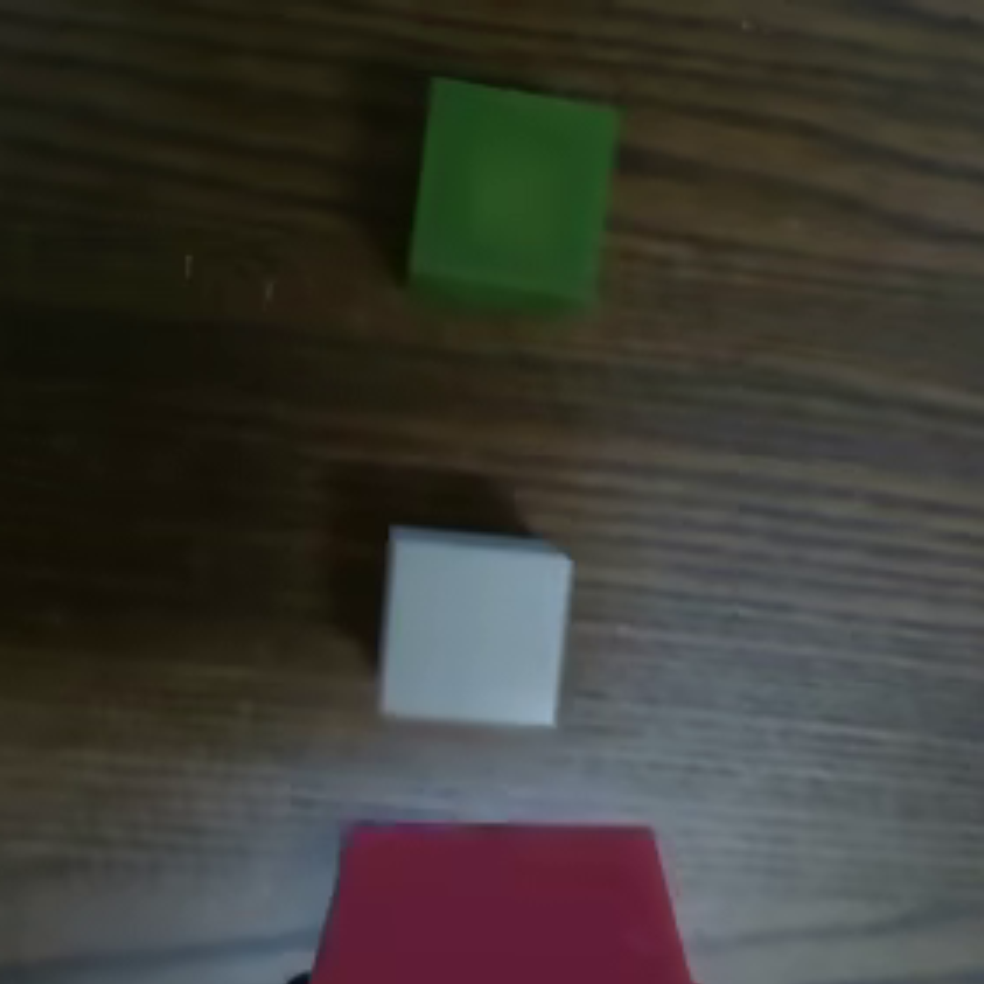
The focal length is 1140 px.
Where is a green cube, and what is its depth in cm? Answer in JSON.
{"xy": [520, 152], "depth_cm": 15.6}
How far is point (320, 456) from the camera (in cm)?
18.6
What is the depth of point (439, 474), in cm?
18.9
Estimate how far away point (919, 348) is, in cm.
19.5
